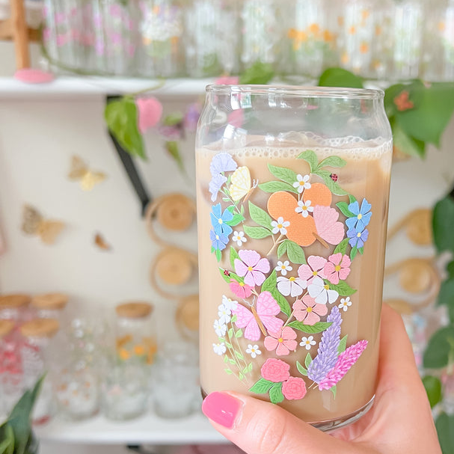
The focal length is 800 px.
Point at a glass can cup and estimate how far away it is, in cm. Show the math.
Pixel: (292, 246)
Opposite edges: (289, 88), (299, 416)
Size in the image = sqrt((299 - 289)^2 + (416 - 88)^2) = 328 px
Physical size ≈ 13.0 cm
Distance = focal length * physical size / size in the image = 800 * 13.0 / 328 = 31.7 cm
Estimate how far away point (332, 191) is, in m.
0.307
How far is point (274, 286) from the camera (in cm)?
31.2
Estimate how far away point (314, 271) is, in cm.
31.2
